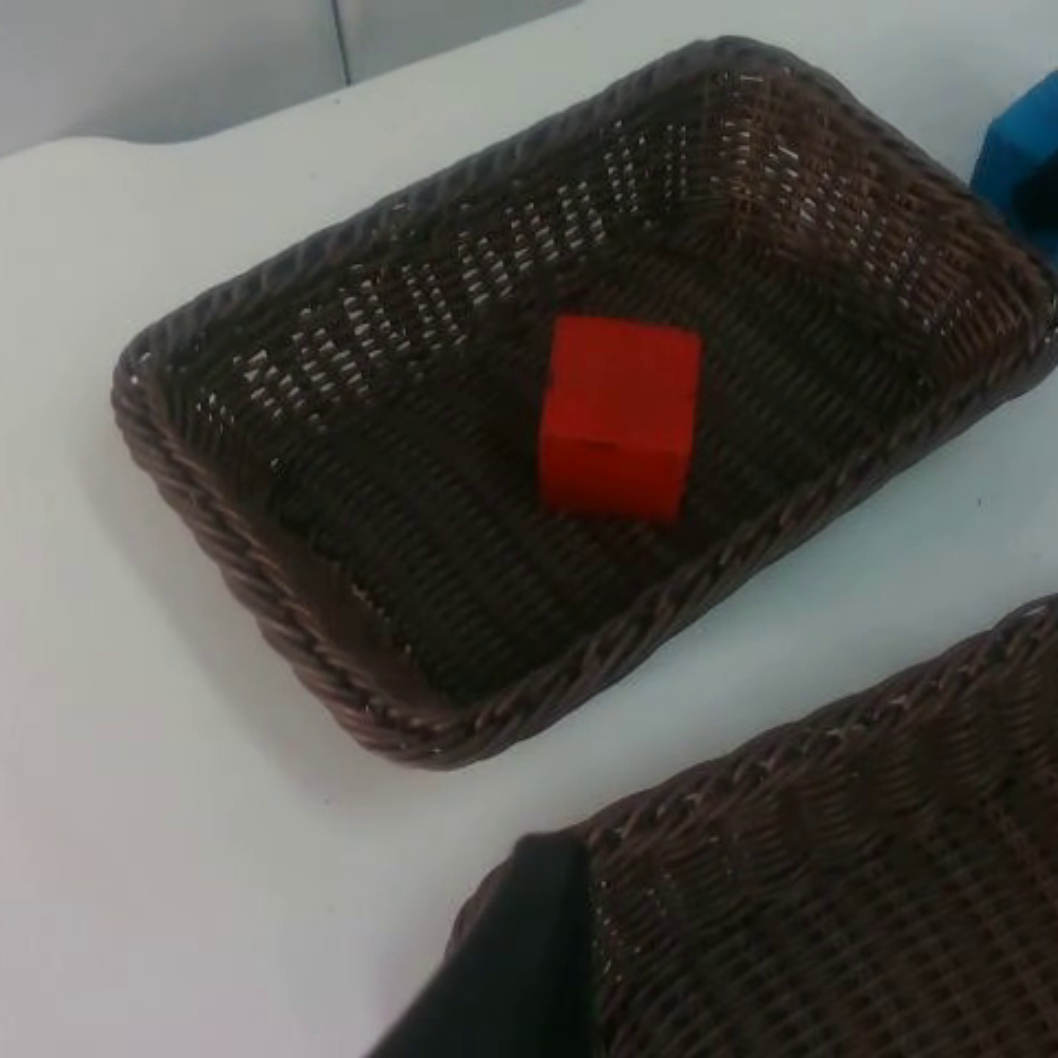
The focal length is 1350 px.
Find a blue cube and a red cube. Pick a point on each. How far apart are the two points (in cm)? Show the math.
Blue cube: pixel (1041, 122), depth ≈ 53.9 cm
Red cube: pixel (624, 384), depth ≈ 44.2 cm
Difference across the image ≈ 20.1 cm
Depth difference = 53.9 - 44.2 = 9.7 cm
Straight-line distance = √(difference across the image² + depth difference²) = √(20.1² + 9.7²) = 22.3 cm
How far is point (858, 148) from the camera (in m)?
0.51
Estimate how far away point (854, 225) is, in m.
0.52
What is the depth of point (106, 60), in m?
0.57
